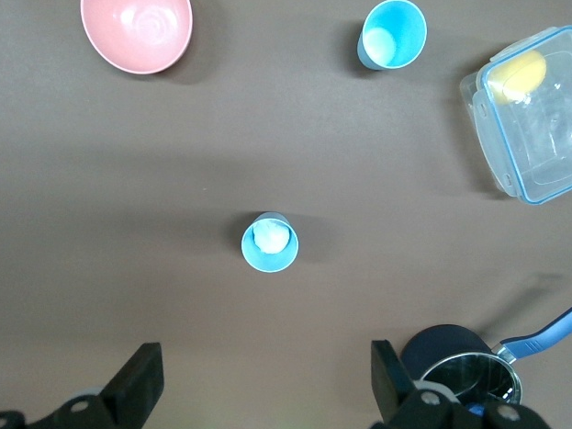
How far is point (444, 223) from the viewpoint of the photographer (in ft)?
1.809

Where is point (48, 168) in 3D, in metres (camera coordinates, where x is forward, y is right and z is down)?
(0.530, -0.354, -0.068)

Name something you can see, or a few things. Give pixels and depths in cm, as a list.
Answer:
- pink bowl (136, 29): 47.2 cm

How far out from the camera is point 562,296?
1.912ft

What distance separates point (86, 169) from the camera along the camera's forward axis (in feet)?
1.741

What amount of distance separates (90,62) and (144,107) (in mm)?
93

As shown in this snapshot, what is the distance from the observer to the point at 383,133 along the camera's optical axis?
517mm

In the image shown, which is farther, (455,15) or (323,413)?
(323,413)

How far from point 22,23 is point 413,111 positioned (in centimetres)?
55.0

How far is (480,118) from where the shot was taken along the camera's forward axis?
465mm

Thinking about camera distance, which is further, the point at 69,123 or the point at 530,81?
the point at 69,123

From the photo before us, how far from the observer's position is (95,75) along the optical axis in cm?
49.8

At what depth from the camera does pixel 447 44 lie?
487 millimetres

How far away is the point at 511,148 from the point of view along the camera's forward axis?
1.514ft

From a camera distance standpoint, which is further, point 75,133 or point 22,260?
point 22,260

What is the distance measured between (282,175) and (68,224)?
0.341 metres

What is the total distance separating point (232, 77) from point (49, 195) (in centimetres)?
33.1

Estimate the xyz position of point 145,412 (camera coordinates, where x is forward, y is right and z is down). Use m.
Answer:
(0.133, -0.053, 0.074)
